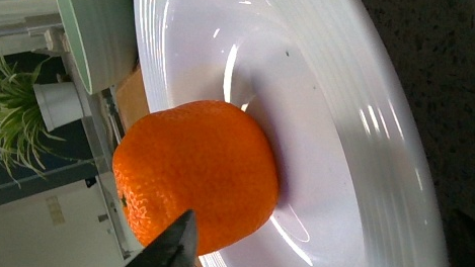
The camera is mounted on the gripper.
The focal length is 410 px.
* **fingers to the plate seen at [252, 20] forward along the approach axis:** 8.2 centimeters.
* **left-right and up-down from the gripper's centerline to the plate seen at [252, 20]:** Left 1.9 centimeters, up 2.8 centimeters.
